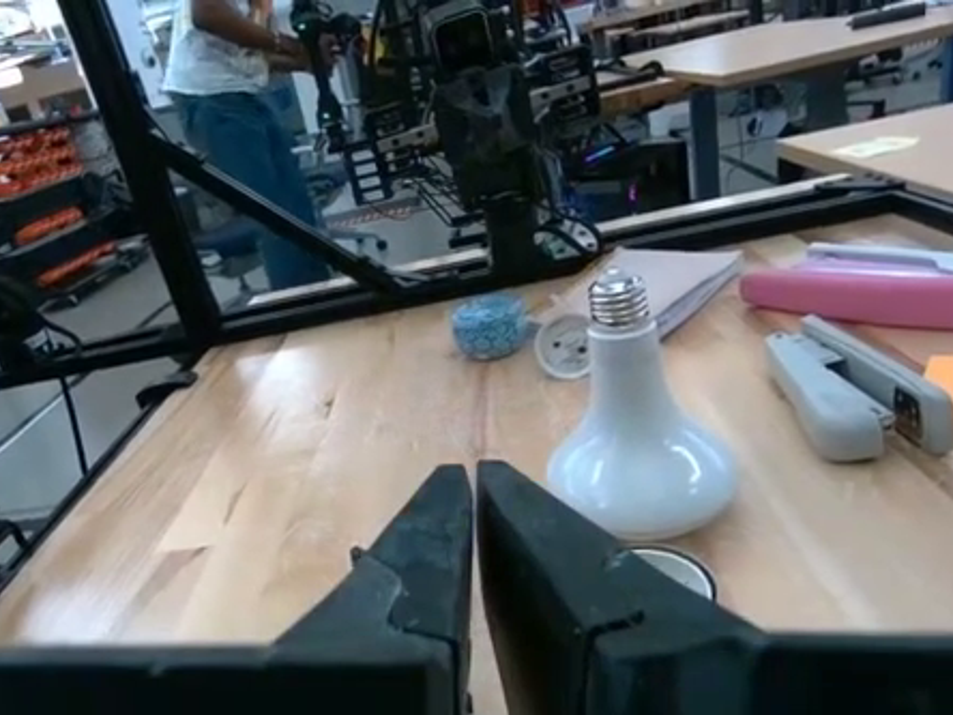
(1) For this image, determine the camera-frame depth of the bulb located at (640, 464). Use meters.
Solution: 0.323 m
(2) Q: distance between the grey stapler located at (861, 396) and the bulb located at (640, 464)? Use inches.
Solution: 5.3 in
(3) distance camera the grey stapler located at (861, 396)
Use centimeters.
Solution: 35.8 cm
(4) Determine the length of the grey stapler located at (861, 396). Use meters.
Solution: 0.103 m
